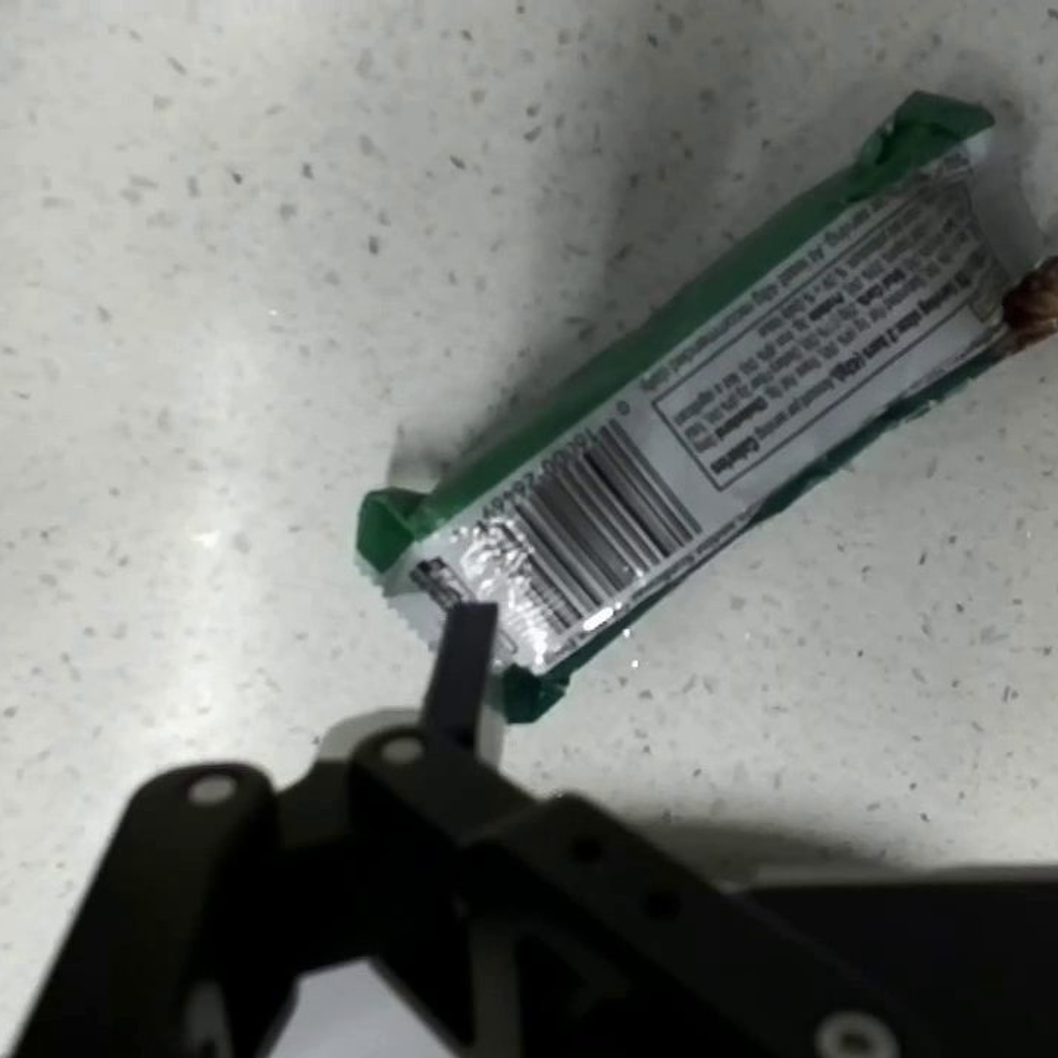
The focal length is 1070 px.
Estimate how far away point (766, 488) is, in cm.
17.8
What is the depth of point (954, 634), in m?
0.221
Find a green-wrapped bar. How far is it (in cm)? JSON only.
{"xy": [889, 288], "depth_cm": 17.1}
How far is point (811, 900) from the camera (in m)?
0.091
